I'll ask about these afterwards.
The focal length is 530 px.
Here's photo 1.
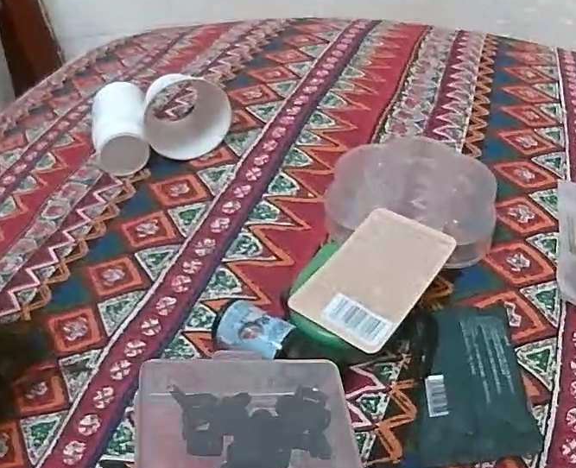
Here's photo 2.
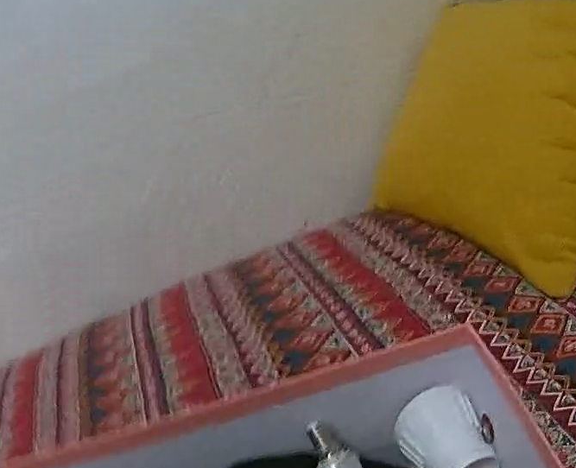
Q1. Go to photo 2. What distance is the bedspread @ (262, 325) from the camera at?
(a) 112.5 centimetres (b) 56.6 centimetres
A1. (b) 56.6 centimetres

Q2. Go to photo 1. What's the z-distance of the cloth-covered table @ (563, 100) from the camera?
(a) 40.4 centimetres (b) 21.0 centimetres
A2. (a) 40.4 centimetres

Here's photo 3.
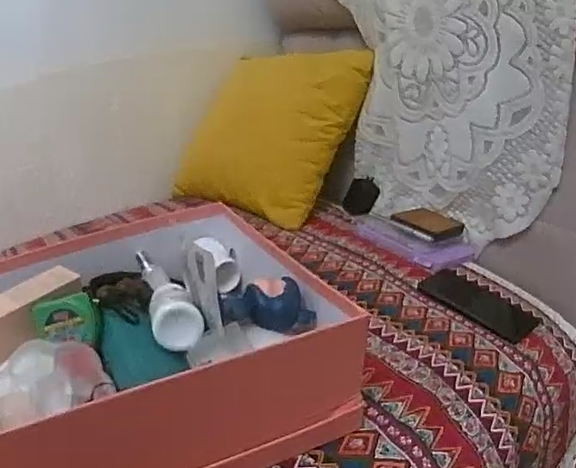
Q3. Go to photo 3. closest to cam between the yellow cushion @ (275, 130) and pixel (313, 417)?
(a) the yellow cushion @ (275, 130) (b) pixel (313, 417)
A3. (b) pixel (313, 417)

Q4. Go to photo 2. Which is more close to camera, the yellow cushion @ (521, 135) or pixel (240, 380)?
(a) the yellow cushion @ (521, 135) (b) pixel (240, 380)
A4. (b) pixel (240, 380)

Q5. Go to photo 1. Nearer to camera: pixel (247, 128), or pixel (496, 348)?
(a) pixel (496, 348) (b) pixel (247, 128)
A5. (a) pixel (496, 348)

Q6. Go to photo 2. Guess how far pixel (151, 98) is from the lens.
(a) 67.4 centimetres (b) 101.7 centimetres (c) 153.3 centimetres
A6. (a) 67.4 centimetres

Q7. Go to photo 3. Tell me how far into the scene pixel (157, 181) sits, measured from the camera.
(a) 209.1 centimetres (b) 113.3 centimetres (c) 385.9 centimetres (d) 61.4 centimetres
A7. (b) 113.3 centimetres

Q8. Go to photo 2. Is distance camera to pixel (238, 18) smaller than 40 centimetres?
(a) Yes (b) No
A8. (b) No

